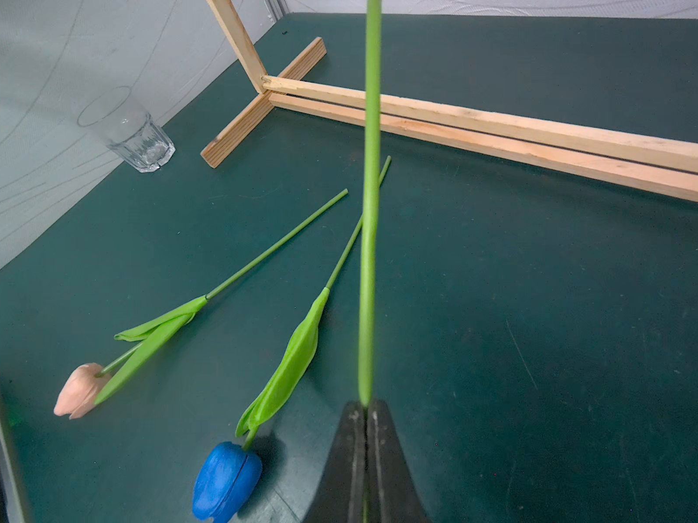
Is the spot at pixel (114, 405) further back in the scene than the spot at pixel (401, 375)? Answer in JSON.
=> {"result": true}
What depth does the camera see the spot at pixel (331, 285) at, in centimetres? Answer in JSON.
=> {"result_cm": 27}
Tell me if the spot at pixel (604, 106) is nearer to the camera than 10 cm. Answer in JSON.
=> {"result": false}
